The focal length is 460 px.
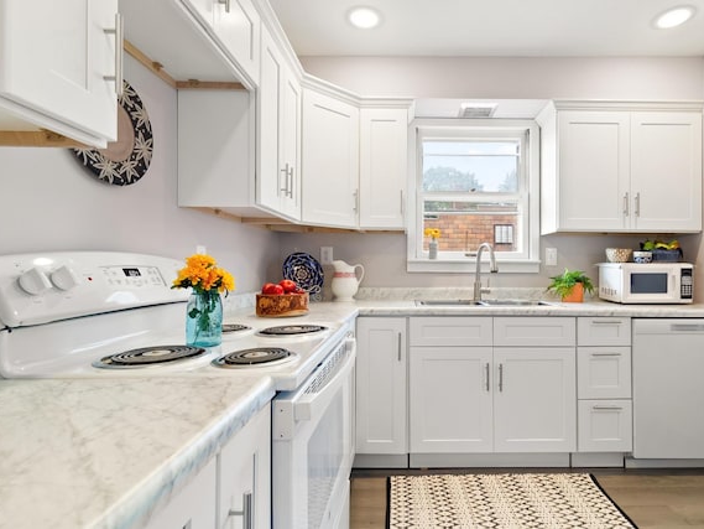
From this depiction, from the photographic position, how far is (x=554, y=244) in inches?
125

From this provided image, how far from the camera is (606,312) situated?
2.50 m

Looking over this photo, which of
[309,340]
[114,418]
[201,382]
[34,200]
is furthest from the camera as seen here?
[309,340]

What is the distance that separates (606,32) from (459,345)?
6.74 ft

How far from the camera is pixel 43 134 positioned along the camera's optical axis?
86cm

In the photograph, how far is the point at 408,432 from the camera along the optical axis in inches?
99.4

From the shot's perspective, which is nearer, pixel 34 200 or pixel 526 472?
pixel 34 200

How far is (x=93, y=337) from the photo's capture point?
119cm

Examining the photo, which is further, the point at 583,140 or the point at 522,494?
the point at 583,140

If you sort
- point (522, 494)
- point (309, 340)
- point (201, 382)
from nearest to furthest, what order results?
point (201, 382)
point (309, 340)
point (522, 494)

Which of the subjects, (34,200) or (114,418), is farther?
(34,200)

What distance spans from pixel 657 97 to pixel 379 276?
218 cm

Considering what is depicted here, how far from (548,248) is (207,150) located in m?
2.39

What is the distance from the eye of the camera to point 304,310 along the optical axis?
2144mm

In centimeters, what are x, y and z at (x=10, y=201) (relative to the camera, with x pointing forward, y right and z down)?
(103, -77, -14)

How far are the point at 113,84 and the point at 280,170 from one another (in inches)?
49.9

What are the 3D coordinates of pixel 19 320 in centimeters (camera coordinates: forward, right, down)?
(95, -69, 12)

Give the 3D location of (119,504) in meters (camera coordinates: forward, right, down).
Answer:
(0.44, -0.22, 0.23)

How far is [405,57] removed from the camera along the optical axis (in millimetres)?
3042

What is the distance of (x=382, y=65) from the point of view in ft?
9.99

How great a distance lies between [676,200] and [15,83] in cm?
336

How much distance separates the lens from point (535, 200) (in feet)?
10.6

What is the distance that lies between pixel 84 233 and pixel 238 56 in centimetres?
80
